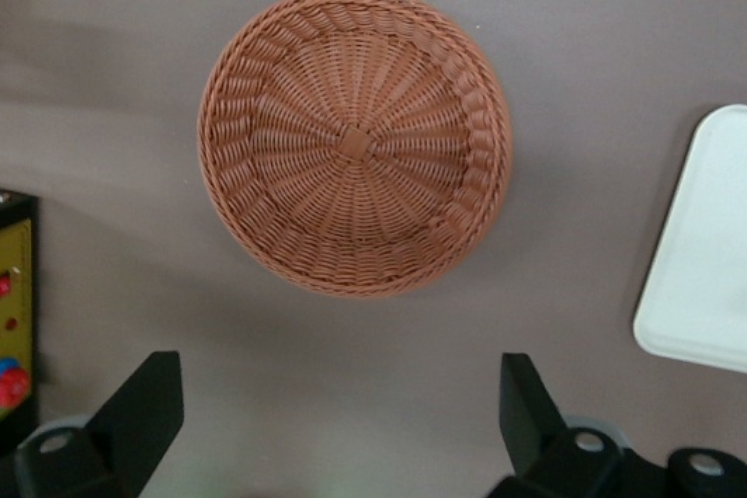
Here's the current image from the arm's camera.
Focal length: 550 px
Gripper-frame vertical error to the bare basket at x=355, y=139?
You'd move 35 millimeters up.
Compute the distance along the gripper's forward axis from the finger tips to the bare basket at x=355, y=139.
It's 389 millimeters.
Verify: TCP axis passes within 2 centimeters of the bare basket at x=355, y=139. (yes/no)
No.
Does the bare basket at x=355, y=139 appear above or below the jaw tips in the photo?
In the photo, the bare basket at x=355, y=139 is above the jaw tips.
